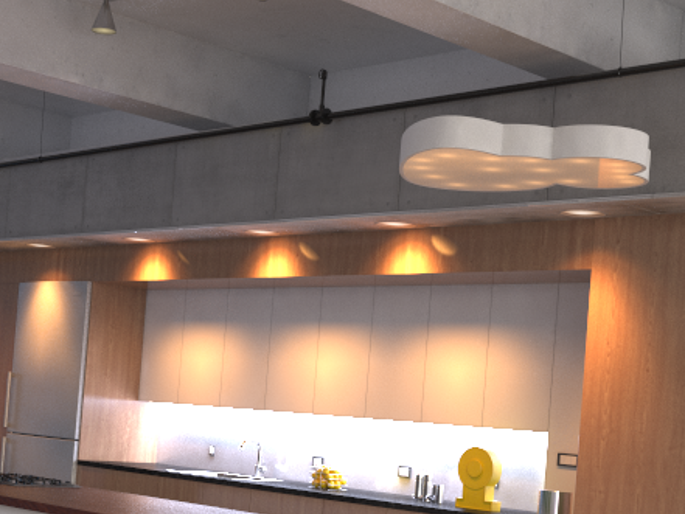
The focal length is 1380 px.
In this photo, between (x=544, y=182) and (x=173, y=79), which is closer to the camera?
(x=544, y=182)

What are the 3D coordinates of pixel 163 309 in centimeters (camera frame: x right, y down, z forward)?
(-142, 42, 1084)

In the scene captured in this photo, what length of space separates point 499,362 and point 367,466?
4.74ft

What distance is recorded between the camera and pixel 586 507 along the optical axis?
24.3 feet

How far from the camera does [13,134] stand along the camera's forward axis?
456 inches

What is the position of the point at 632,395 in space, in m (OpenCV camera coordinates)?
(1.51, 0.73, 7.31)

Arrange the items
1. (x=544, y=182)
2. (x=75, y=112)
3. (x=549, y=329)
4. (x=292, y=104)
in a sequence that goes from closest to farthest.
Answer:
(x=544, y=182) < (x=549, y=329) < (x=292, y=104) < (x=75, y=112)

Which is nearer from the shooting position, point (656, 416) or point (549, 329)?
point (656, 416)

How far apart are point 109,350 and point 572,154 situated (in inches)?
229

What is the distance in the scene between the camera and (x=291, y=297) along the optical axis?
9.89 m

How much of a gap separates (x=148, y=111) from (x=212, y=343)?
80.4 inches

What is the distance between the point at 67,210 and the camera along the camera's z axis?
33.3ft

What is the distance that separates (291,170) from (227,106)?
113cm

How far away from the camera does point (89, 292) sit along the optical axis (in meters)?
10.6

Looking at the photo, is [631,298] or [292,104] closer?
[631,298]

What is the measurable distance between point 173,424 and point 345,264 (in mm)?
2829

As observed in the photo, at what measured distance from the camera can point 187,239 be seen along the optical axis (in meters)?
9.84

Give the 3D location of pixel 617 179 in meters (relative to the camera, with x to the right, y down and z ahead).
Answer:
(1.18, -0.33, 6.15)

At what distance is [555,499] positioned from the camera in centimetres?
771

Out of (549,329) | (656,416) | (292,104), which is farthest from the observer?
(292,104)

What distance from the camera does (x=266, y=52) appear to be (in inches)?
374

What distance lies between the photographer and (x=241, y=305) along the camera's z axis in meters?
10.2

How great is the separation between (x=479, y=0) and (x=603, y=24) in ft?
3.49
